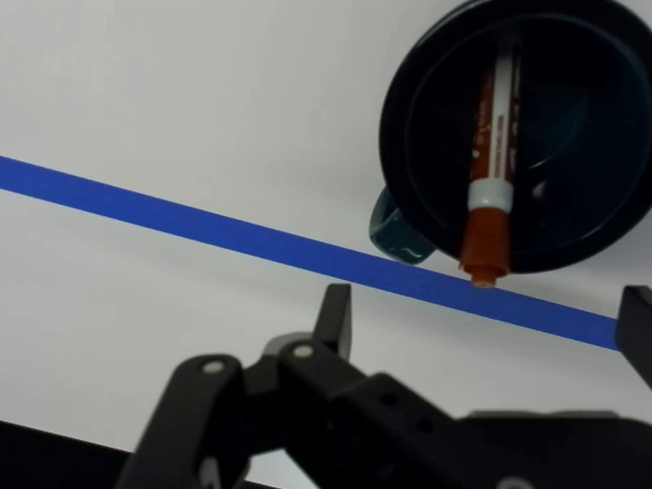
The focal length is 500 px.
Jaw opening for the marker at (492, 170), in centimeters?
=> approx. 1.7 cm
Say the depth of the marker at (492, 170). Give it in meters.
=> approx. 0.192 m
